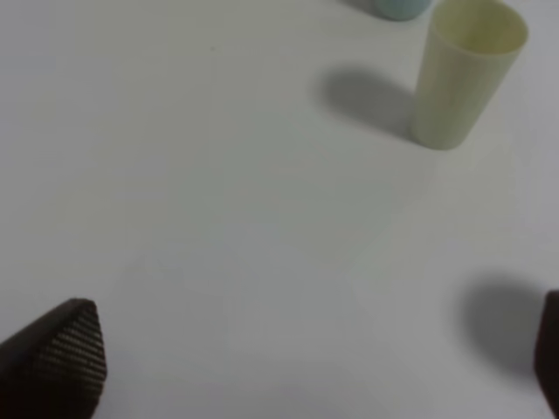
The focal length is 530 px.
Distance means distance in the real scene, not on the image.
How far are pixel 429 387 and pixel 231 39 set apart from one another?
34.2 cm

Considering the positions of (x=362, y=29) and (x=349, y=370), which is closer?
(x=349, y=370)

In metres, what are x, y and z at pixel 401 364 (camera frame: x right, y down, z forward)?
(0.067, 0.086, 0.292)

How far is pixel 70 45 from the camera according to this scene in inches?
18.52

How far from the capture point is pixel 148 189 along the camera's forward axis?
1.202 feet

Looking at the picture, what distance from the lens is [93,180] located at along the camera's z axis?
371 mm

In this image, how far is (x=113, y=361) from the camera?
0.286m

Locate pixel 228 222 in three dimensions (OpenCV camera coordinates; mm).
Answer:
(-33, 10, 351)

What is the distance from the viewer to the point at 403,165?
0.390 meters

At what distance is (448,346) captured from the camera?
0.300 m

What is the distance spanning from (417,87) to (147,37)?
9.84 inches

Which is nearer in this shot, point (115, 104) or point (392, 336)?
point (392, 336)

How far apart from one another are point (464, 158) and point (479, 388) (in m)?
0.176

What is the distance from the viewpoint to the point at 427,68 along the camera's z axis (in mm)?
358

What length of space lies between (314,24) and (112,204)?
0.270 metres

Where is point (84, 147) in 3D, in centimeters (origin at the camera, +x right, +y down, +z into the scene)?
(-14.2, -4.3, 39.0)

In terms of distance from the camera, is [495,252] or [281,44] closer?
[495,252]

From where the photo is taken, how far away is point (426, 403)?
0.914 feet

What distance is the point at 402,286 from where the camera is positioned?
1.063 feet

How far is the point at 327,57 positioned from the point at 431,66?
140 millimetres

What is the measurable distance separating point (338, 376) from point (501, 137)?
23.9 cm
